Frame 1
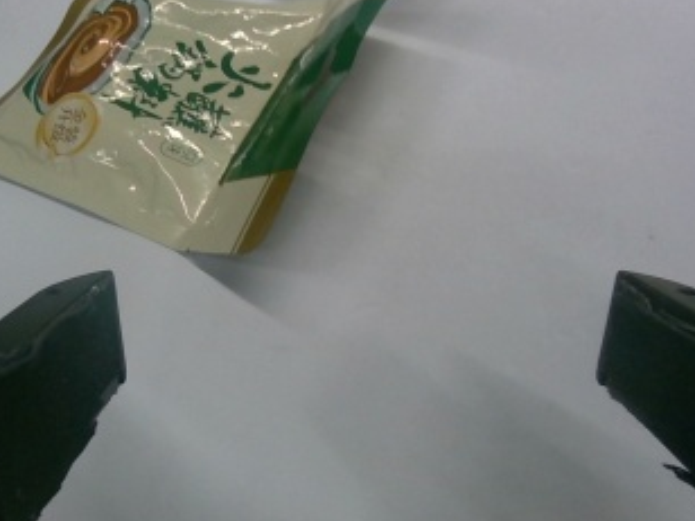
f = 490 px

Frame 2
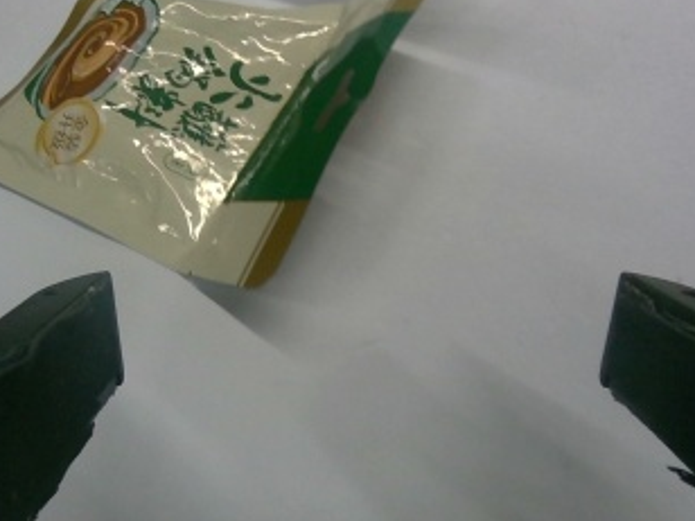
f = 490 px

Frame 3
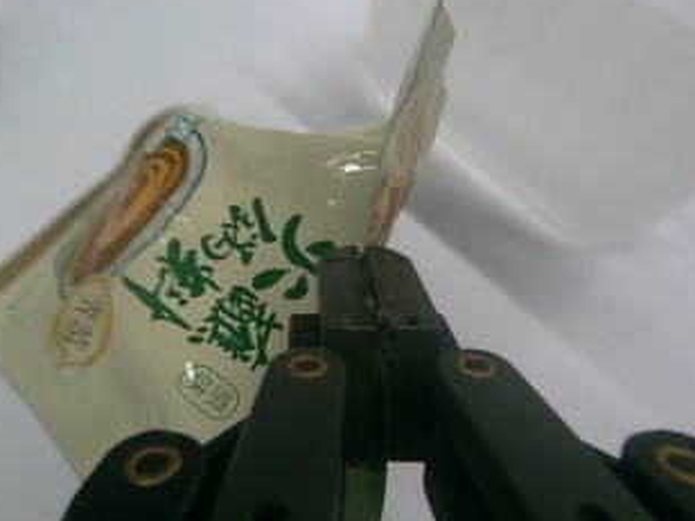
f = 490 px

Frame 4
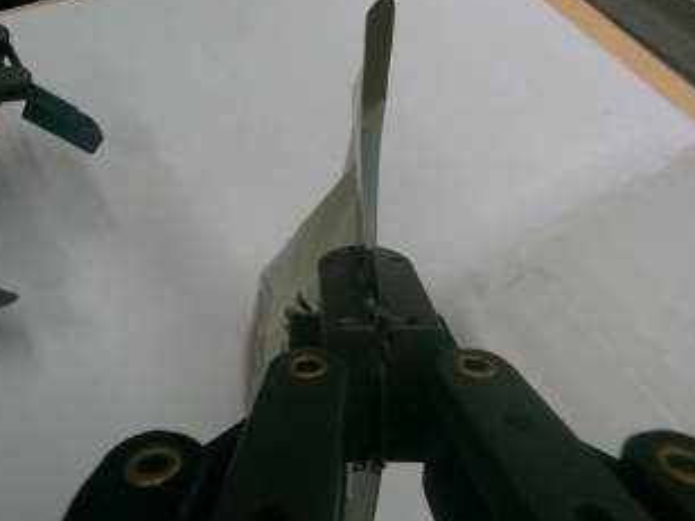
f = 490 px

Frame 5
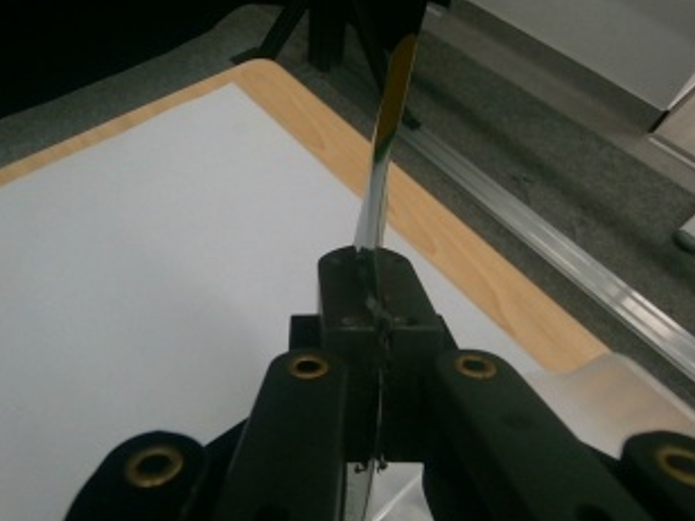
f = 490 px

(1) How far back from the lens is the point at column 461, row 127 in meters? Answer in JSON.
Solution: {"result_m": 1.405}
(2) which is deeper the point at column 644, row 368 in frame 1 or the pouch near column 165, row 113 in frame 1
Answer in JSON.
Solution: {"result": "pouch near column 165, row 113 in frame 1"}
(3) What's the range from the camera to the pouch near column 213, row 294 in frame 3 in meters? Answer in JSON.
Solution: {"result_m": 0.160}
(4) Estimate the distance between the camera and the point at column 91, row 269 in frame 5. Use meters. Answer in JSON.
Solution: {"result_m": 0.337}
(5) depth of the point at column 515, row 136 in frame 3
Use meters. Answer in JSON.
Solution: {"result_m": 0.183}
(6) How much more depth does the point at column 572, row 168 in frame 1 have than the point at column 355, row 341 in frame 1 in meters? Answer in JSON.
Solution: {"result_m": 0.023}
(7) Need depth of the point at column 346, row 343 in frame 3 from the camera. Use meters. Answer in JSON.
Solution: {"result_m": 0.082}
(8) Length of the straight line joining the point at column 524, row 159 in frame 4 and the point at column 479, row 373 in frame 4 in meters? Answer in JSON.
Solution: {"result_m": 0.302}
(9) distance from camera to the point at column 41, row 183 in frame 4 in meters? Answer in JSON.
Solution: {"result_m": 0.290}
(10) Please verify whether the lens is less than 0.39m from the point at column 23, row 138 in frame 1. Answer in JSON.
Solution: {"result": true}
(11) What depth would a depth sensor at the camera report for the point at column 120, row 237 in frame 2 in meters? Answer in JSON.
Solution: {"result_m": 0.164}
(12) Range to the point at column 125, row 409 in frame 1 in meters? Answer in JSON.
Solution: {"result_m": 0.138}
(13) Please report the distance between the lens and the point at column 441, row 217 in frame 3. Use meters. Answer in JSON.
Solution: {"result_m": 0.196}
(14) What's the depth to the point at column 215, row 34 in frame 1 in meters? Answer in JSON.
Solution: {"result_m": 0.204}
